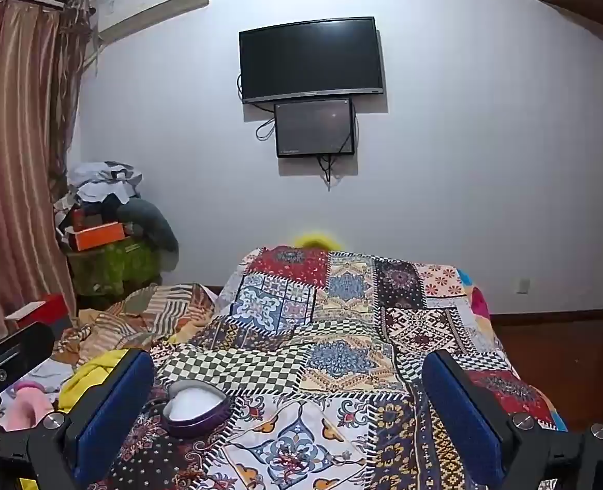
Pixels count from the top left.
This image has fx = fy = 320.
(1) Tell which is farther away: pixel (413, 410) or pixel (152, 35).
(A) pixel (152, 35)
(B) pixel (413, 410)
Solution: (A)
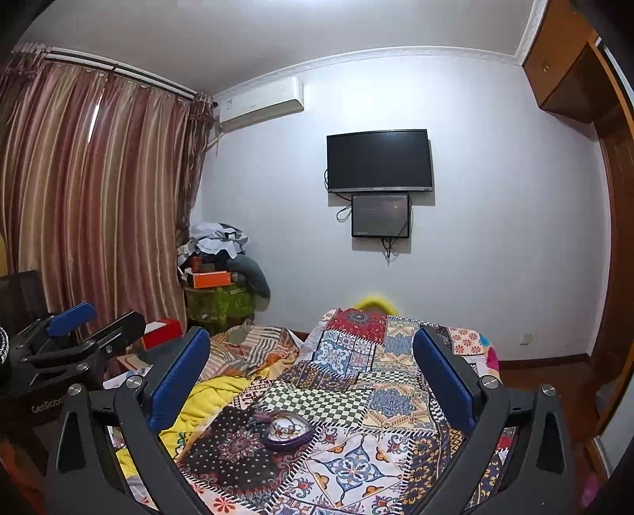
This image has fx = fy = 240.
(2) Tell which is farther away: pixel (509, 292) or pixel (277, 107).
(A) pixel (509, 292)
(B) pixel (277, 107)
Solution: (B)
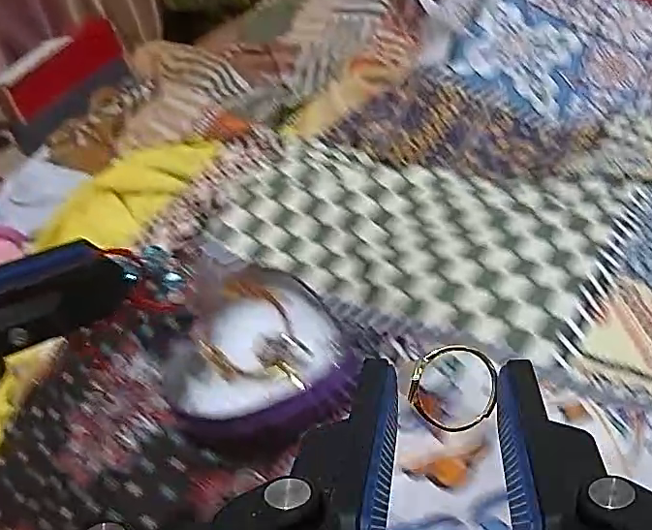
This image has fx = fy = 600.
(3) Tell which is farther away: pixel (35, 332) or pixel (601, 279).
(A) pixel (35, 332)
(B) pixel (601, 279)
Solution: (B)
